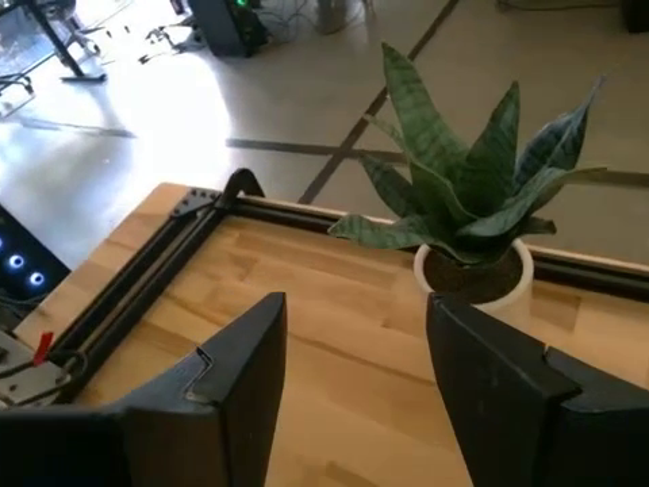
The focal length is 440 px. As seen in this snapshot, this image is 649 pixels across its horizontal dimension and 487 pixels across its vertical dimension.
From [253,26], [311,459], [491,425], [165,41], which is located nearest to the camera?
[491,425]

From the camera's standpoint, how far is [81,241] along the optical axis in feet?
8.12

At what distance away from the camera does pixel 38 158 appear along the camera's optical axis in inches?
135.15

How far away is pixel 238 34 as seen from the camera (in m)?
3.56

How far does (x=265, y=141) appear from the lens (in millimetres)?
2617

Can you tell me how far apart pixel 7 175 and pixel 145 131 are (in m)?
1.20

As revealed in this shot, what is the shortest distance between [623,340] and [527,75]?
230.7 cm

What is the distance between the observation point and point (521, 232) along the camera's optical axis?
11.49 inches

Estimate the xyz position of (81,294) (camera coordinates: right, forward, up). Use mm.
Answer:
(-341, 613, -71)

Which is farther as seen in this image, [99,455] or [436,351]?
[436,351]

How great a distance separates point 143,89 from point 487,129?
408.4 centimetres

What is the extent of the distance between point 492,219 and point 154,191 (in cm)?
61.9

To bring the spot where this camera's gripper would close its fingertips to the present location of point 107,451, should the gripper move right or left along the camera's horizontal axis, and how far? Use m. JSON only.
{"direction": "left", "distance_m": 0.027}

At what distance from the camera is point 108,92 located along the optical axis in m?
3.99

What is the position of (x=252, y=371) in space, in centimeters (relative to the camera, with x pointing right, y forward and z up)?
(-1.1, 6.9, -2.0)

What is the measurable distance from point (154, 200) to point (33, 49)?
15.949 ft

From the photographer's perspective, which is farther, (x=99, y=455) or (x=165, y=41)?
(x=165, y=41)

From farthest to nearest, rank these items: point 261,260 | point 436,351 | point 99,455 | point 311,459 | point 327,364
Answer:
point 261,260
point 327,364
point 311,459
point 436,351
point 99,455

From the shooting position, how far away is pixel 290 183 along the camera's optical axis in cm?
226.8

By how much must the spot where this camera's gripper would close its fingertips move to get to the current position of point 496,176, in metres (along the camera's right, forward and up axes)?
(0.109, 0.195, 0.065)

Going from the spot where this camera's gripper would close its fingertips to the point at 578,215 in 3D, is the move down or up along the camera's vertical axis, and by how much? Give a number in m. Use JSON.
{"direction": "up", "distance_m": 0.119}

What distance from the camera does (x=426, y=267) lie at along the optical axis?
15.40 inches

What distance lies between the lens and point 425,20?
3.10 m

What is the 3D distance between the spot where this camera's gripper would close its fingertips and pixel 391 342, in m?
0.33

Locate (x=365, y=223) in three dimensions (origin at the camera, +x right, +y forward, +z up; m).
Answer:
(0.026, 0.278, 0.012)

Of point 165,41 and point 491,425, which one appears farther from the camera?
point 165,41

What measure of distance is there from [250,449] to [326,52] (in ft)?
11.47
